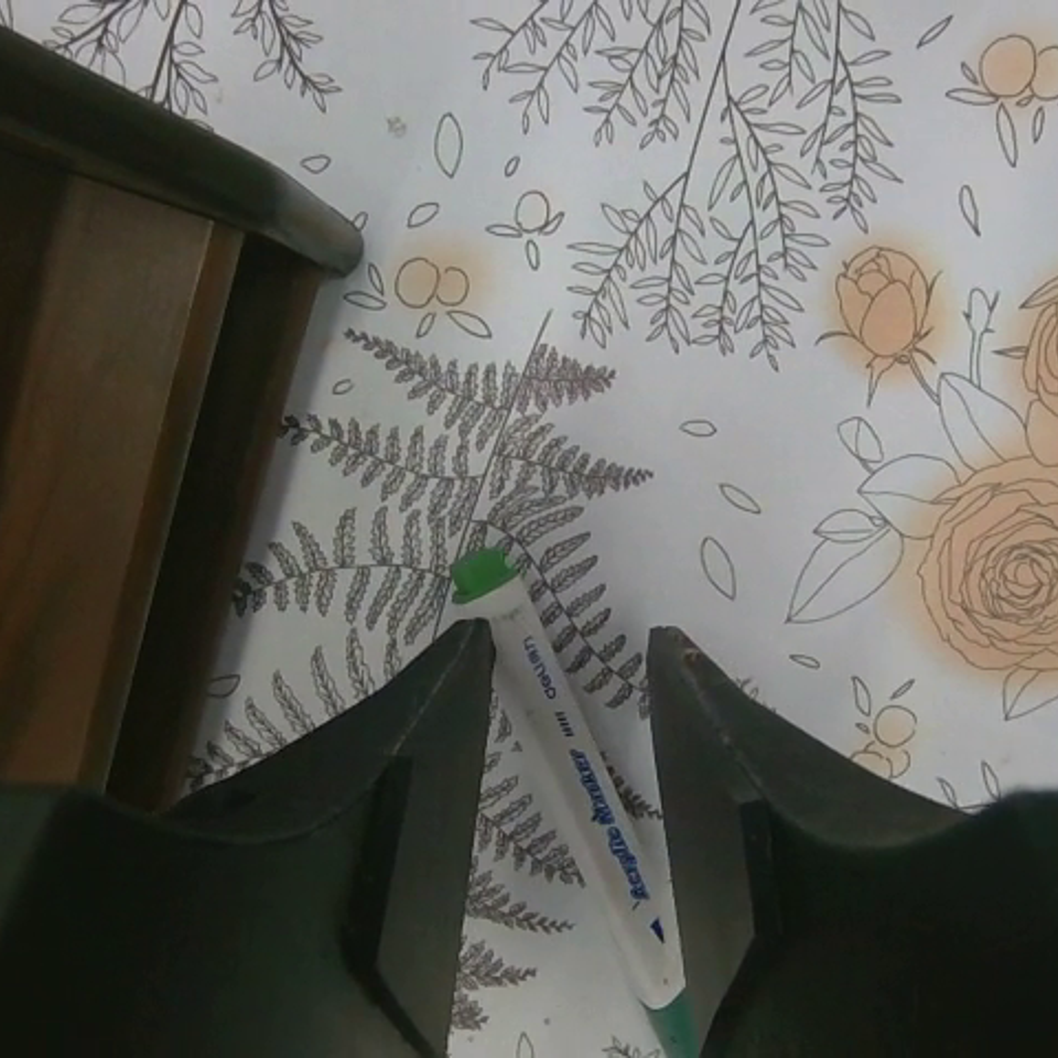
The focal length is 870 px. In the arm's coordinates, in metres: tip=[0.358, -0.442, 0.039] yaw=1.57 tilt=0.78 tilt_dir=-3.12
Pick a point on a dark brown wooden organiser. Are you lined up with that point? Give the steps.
Dark brown wooden organiser: pixel (87, 441)
Going straight down, the gripper lands at: (570, 624)
Error right in the image ≈ -0.064 m
Error up in the image ≈ 0.034 m
Image right, in the arm's axes = (cos(yaw), sin(yaw)) = (cos(1.57), sin(1.57)) = (0.001, 1.000)
Image up, in the arm's axes = (-sin(yaw), cos(yaw)) = (-1.000, 0.001)
Move = error right * image right + error up * image up = -0.064 * (0.001, 1.000) + 0.034 * (-1.000, 0.001) = (-0.034, -0.064) m
Goal = tip + move = (0.358, -0.442) + (-0.034, -0.064) = (0.324, -0.506) m
Length of the move = sqrt((-0.034)^2 + (-0.064)^2) = 0.072 m
Lined up (within 0.02 m)? 0.072 >= 0.02, so no
